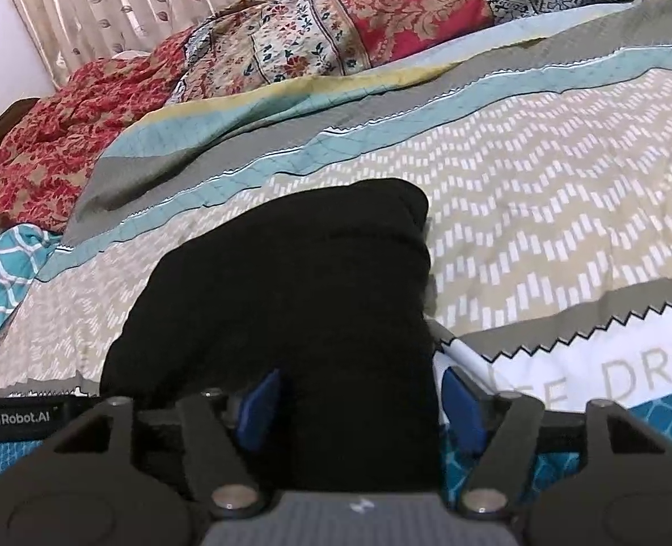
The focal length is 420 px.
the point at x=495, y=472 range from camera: 6.1 cm
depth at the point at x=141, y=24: 117.3 cm
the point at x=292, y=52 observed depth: 62.8 cm
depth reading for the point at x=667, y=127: 23.6 cm
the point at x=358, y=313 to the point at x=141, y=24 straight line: 151.7 cm
